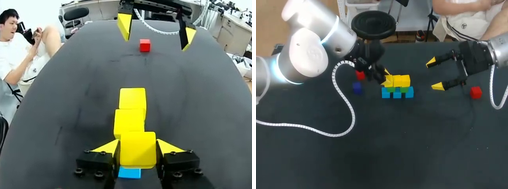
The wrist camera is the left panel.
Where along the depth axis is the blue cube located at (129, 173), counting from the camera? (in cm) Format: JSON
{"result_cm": 14.1}

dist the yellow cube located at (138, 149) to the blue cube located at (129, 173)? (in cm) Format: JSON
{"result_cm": 6.9}

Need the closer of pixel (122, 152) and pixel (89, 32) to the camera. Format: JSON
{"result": "pixel (122, 152)"}

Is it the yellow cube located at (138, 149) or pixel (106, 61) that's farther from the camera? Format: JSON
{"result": "pixel (106, 61)"}

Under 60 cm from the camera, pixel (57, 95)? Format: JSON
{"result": true}

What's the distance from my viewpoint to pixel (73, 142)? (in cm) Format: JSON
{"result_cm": 20.3}

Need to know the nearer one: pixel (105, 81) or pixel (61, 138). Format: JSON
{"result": "pixel (61, 138)"}

